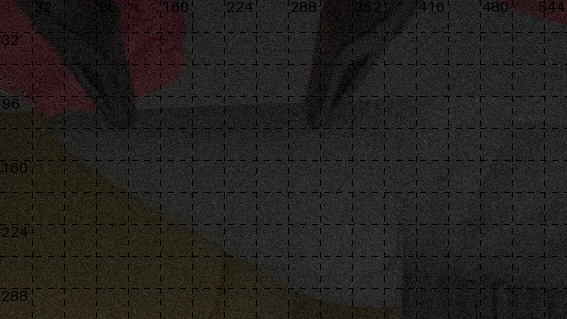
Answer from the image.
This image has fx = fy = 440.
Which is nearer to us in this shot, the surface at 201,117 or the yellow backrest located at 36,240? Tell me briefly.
The surface at 201,117, it seems.
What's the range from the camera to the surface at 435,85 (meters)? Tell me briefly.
It's about 0.361 m away.
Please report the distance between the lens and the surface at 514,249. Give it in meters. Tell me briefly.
Close to 2.332 m.
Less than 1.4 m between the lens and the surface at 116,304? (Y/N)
Y
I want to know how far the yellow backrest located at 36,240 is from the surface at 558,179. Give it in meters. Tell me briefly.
I'd say 1.469 m.
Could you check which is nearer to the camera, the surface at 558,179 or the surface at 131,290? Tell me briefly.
Looks like the surface at 131,290.
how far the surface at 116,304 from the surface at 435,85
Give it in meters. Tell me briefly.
Around 0.925 m.
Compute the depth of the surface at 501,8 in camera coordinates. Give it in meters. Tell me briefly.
The surface at 501,8 sits about 0.260 m away.
